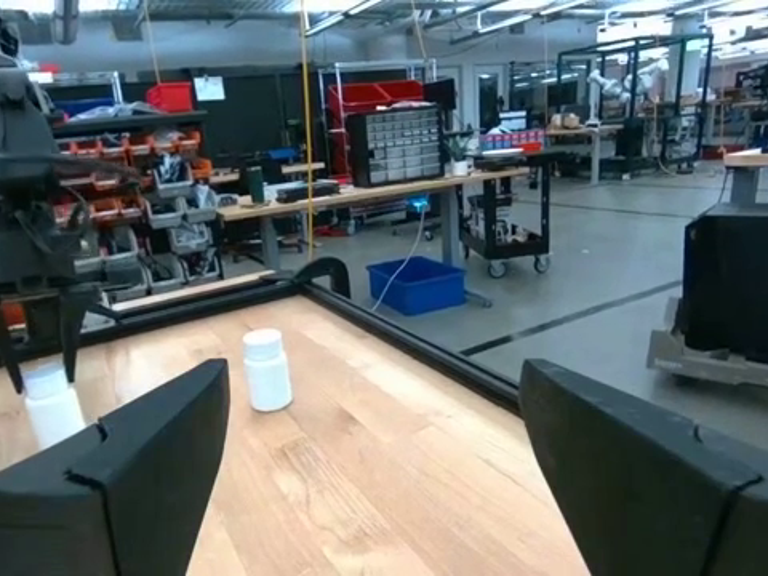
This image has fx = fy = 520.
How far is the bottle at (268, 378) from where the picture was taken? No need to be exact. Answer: 48 centimetres.
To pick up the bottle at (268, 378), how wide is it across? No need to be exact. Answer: 4 centimetres.
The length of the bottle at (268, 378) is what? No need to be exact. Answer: 8 centimetres.
